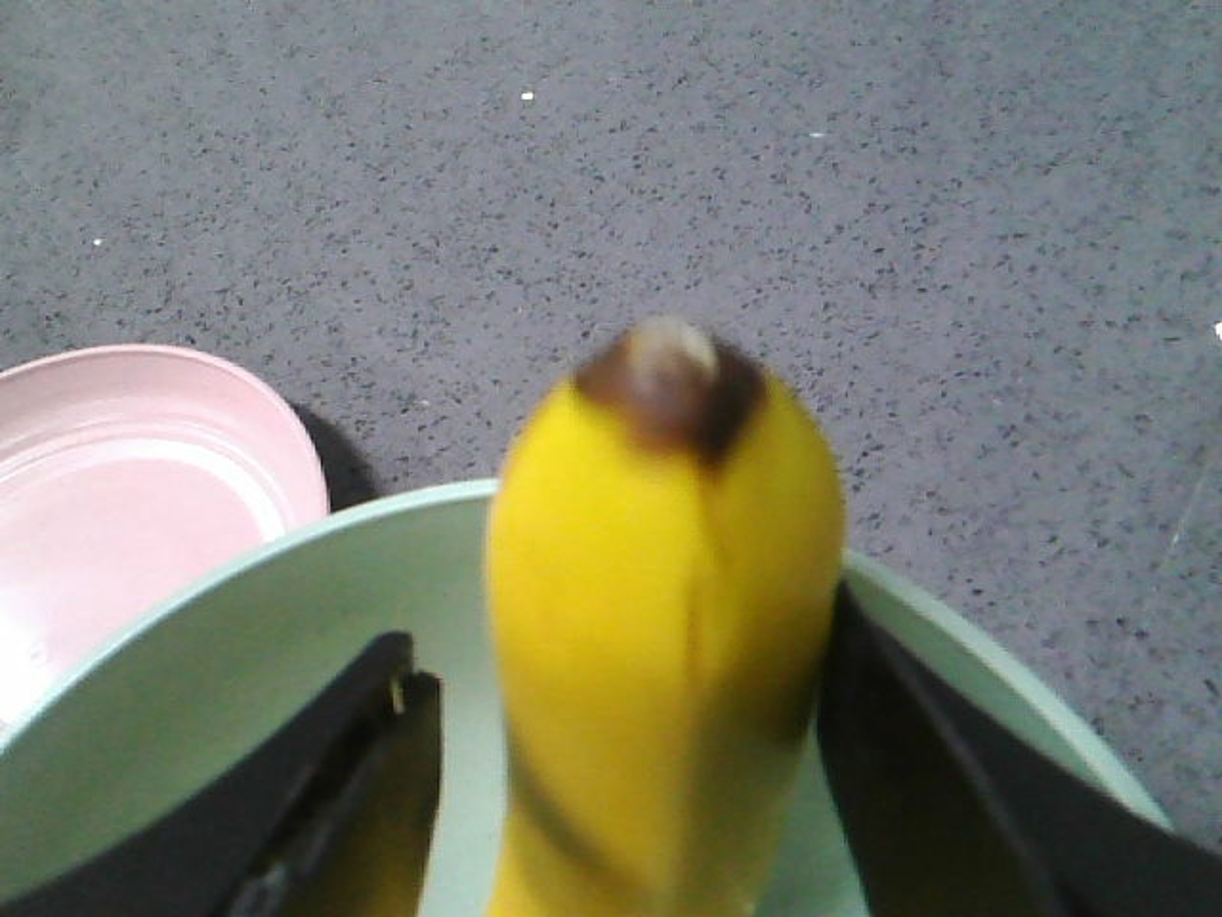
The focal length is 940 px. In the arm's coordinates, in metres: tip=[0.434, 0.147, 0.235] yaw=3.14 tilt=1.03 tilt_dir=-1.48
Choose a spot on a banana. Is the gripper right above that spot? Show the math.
Banana: pixel (669, 514)
Where the gripper would land: (629, 695)
Gap right in the picture ≈ 0.010 m
Gap up in the picture ≈ 0.001 m
Picture right, in the arm's axes = (cos(yaw), sin(yaw)) = (cos(3.14), sin(3.14)) = (-1.000, 0.002)
Picture up, in the arm's axes = (-sin(yaw), cos(yaw)) = (-0.002, -1.000)
Move = gap right * picture right + gap up * picture up = 0.010 * (-1.000, 0.002) + 0.001 * (-0.002, -1.000) = (-0.010, -0.001) m
Target = tip + move = (0.434, 0.147) + (-0.010, -0.001) = (0.424, 0.146) m
Distance to move = sqrt((-0.010)^2 + (-0.001)^2) = 0.010 m
Lined up (within 0.02 m)? 0.010 < 0.02, so yes
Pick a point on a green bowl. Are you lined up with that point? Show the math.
Green bowl: pixel (210, 673)
Where the gripper would land: (629, 695)
Gap right in the picture ≈ -0.081 m
Gap up in the picture ≈ 0.026 m
Picture right, in the arm's axes = (cos(yaw), sin(yaw)) = (cos(3.14), sin(3.14)) = (-1.000, 0.002)
Picture up, in the arm's axes = (-sin(yaw), cos(yaw)) = (-0.002, -1.000)
Move = gap right * picture right + gap up * picture up = -0.081 * (-1.000, 0.002) + 0.026 * (-0.002, -1.000) = (0.081, -0.026) m
Target = tip + move = (0.434, 0.147) + (0.081, -0.026) = (0.515, 0.121) m
Distance to move = sqrt(0.081^2 + (-0.026)^2) = 0.085 m
Lined up (within 0.02 m)? 0.085 >= 0.02, so no
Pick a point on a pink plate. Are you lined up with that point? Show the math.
Pink plate: pixel (155, 463)
Where the gripper would land: (629, 695)
Gap right in the picture ≈ -0.172 m
Gap up in the picture ≈ 0.140 m
Picture right, in the arm's axes = (cos(yaw), sin(yaw)) = (cos(3.14), sin(3.14)) = (-1.000, 0.002)
Picture up, in the arm's axes = (-sin(yaw), cos(yaw)) = (-0.002, -1.000)
Move = gap right * picture right + gap up * picture up = -0.172 * (-1.000, 0.002) + 0.140 * (-0.002, -1.000) = (0.172, -0.140) m
Target = tip + move = (0.434, 0.147) + (0.172, -0.140) = (0.606, 0.007) m
Distance to move = sqrt(0.172^2 + (-0.140)^2) = 0.222 m
Lined up (within 0.02 m)? 0.222 >= 0.02, so no
